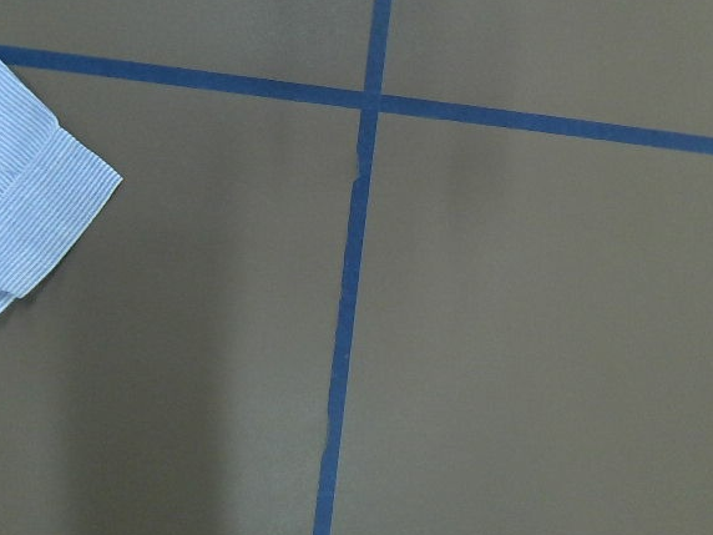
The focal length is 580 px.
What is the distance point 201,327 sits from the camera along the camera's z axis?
32.8 cm

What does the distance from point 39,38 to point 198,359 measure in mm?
198

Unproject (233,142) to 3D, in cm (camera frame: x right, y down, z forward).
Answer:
(-6.9, -7.0, 32.3)

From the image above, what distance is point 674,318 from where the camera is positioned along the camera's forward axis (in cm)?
35.5

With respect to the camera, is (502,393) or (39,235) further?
(502,393)

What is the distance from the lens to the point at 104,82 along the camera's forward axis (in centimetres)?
31.5

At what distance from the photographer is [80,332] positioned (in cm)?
32.2

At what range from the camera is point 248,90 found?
321 millimetres

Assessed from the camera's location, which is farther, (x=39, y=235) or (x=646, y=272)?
(x=646, y=272)

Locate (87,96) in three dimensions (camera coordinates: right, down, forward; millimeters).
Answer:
(-148, -94, 314)

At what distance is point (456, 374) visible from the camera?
34.4 cm

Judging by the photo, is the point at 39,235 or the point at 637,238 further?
the point at 637,238

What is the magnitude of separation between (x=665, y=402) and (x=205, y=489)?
28.2 cm

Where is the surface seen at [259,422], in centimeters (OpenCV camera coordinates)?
(-5.6, 9.0, 33.4)

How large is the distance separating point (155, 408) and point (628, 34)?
35.2 centimetres

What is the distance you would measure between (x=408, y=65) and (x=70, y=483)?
306 millimetres

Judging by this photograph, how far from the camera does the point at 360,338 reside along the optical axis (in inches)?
13.26

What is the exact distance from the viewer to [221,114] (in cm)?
32.1

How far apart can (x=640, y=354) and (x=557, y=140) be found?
140mm

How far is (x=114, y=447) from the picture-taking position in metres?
0.327

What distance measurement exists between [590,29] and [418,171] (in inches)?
5.20
